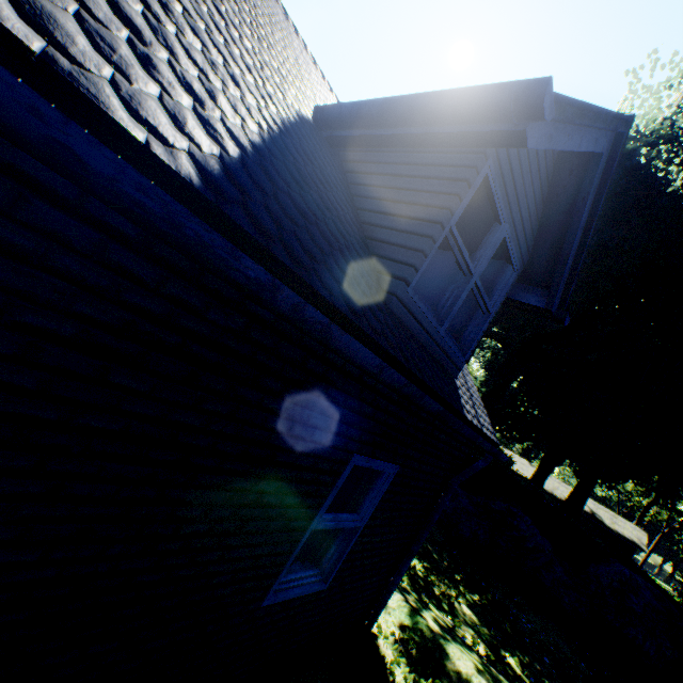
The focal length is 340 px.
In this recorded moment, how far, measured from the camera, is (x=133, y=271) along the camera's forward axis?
1428mm

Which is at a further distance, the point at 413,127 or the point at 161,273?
the point at 413,127

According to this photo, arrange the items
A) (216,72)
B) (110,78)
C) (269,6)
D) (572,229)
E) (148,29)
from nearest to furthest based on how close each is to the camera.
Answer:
1. (110,78)
2. (148,29)
3. (216,72)
4. (572,229)
5. (269,6)

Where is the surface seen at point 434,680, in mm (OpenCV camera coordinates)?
(1250, 4535, 4570)

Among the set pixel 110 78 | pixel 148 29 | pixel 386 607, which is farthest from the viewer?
pixel 386 607

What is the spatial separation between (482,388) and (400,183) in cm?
4628

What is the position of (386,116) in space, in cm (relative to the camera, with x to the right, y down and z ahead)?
(41, -202, 307)

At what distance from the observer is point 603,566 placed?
13.8 m

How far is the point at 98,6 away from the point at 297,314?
4.19ft

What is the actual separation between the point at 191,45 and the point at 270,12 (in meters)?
4.09

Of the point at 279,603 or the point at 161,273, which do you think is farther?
the point at 279,603

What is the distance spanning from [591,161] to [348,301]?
3.54 metres

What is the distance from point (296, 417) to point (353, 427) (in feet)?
2.40

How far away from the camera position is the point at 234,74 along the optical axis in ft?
7.06

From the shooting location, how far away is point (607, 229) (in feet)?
63.6

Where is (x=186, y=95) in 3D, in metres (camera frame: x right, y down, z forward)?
(-0.67, -1.06, 1.47)

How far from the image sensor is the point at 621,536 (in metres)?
39.4

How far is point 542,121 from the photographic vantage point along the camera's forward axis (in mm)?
2316

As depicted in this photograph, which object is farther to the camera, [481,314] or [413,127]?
[481,314]

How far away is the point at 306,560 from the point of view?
388 cm

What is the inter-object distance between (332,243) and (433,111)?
1447 mm

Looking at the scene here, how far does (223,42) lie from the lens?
2.25 m

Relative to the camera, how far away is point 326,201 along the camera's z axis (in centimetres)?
276
